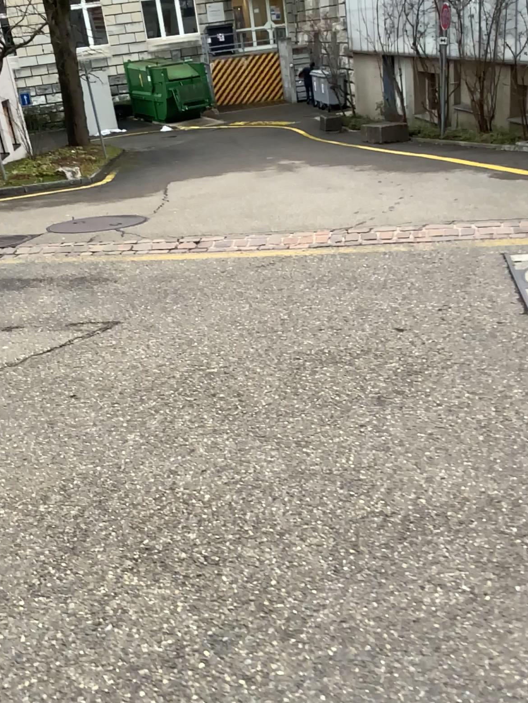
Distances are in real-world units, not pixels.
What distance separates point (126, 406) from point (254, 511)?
1.05 m

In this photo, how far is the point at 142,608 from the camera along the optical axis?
2.09m

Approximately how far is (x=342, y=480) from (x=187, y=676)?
3.16ft

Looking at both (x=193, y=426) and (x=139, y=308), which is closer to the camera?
(x=193, y=426)

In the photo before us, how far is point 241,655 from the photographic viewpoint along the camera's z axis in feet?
6.20

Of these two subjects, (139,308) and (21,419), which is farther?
(139,308)

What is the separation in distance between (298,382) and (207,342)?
2.48ft

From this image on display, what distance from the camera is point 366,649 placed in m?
1.87

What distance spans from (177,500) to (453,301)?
229 cm

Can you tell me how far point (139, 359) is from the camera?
378cm

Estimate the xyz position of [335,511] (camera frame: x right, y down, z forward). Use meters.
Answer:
(0.24, 0.55, 2.44)

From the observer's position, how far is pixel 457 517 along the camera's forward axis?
2.34 metres

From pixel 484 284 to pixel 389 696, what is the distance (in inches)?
123

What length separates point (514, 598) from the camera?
6.53 ft

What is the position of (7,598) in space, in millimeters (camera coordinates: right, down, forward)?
(-779, 753, 2192)

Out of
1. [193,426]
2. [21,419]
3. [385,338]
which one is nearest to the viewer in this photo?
[193,426]

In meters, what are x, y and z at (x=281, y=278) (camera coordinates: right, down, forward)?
(0.12, -0.50, 4.85)

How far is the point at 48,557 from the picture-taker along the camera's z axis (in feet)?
7.69

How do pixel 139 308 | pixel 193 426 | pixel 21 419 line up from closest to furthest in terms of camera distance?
pixel 193 426 < pixel 21 419 < pixel 139 308

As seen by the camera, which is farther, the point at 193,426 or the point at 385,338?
the point at 385,338

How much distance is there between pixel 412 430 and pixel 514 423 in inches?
16.0

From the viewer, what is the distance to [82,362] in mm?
3808

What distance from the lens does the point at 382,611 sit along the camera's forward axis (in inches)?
78.1
